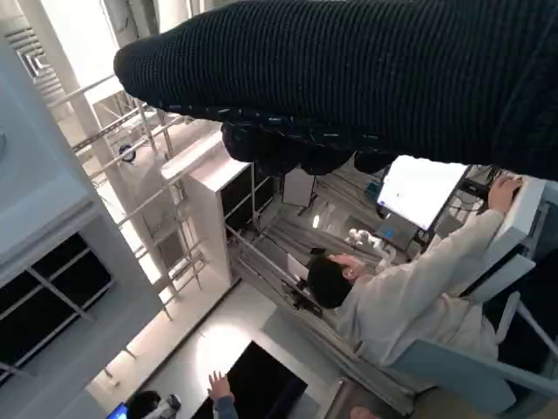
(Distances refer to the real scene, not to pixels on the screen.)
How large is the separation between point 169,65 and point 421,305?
1.093 m

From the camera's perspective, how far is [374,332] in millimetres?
1089

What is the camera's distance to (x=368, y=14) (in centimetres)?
6.3

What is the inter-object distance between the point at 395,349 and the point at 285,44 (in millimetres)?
1160

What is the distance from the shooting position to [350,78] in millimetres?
64

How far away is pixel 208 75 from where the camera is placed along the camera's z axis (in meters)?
0.077

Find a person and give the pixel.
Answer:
(411, 296)

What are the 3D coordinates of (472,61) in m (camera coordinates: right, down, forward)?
(0.031, -0.024, 0.056)

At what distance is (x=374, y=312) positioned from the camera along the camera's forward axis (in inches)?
42.55

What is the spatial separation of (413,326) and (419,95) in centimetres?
112.8

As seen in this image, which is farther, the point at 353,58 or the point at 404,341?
the point at 404,341

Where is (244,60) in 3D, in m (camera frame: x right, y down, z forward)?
(-0.007, -0.030, 0.072)

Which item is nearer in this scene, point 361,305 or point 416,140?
point 416,140

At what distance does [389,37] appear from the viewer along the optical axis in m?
0.061

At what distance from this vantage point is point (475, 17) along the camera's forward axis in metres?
0.056

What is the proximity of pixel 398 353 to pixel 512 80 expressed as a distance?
3.819ft

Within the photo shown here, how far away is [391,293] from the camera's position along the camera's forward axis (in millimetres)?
1066
